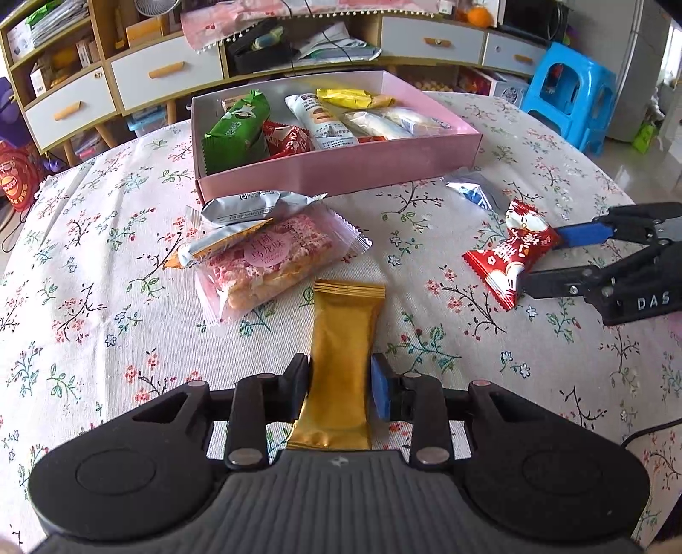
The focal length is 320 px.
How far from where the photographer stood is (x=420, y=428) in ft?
0.235

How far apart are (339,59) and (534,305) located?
1.022 m

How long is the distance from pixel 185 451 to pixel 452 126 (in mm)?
332

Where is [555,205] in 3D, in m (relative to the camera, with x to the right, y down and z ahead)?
(0.221, -0.087, 0.259)

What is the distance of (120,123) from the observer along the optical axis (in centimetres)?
82.0

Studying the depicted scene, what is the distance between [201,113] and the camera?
0.965ft

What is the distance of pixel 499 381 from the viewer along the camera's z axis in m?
0.160

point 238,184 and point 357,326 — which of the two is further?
point 238,184

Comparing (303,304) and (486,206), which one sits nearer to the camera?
(303,304)

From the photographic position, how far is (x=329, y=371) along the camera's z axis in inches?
5.77

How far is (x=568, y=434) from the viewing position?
0.056m

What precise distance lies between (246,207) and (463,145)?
201 millimetres

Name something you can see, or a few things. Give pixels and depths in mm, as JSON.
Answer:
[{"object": "silver packet", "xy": [256, 207], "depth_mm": 176}, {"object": "yellow packet", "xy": [354, 98], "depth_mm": 288}, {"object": "pink box", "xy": [341, 164], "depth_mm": 223}, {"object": "pink cake packet", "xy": [273, 264], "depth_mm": 174}, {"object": "small red packet", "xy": [284, 137], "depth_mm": 241}, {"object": "gold bar", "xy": [339, 367], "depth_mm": 148}]

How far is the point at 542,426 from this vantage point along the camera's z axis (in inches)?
2.45

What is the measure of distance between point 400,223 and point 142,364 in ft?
0.663

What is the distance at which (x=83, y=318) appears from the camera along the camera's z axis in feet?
0.576

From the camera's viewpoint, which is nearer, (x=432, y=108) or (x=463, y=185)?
(x=463, y=185)

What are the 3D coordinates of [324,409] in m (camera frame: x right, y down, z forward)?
(-0.006, 0.053, 0.135)
